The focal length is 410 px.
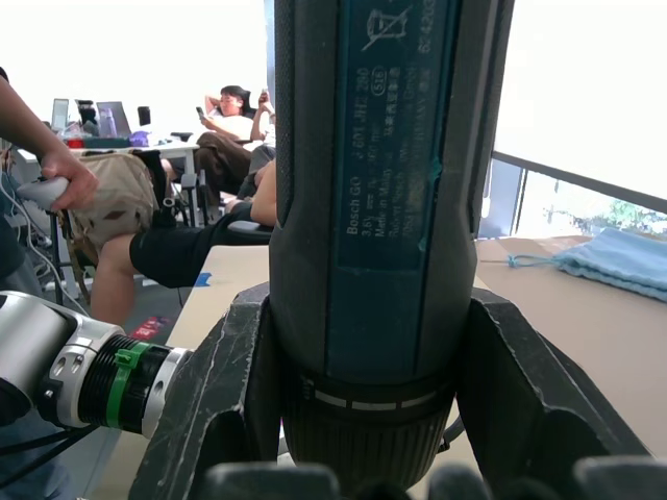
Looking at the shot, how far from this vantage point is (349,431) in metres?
0.07

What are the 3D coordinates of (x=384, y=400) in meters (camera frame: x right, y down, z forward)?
(0.009, 0.027, 0.072)

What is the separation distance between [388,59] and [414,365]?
4.8cm

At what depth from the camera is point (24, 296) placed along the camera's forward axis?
0.920 ft

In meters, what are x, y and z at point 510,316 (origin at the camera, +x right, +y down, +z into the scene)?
(0.031, 0.012, 0.070)

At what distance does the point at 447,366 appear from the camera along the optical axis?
0.245 ft

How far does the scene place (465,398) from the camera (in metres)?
0.08

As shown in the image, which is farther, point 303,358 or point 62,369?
point 62,369

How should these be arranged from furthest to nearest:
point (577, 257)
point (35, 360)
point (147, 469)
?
point (577, 257), point (35, 360), point (147, 469)

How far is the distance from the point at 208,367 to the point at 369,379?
0.088 ft

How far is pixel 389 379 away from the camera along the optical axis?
0.07 m

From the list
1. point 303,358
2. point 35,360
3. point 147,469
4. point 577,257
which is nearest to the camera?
point 147,469

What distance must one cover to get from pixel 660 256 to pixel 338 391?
807mm

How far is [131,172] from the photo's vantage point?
124.4cm

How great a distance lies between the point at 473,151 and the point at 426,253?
0.02 m

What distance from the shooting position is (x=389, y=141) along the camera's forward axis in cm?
5.7

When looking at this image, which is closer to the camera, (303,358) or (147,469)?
(147,469)

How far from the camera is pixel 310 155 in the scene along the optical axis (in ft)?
0.20

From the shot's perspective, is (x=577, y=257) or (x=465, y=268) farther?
(x=577, y=257)

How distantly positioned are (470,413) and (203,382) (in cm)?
4.9

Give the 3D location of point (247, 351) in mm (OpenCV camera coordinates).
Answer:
(-13, 16, 64)

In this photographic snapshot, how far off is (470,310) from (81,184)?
0.77 m

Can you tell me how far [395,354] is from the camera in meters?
0.07
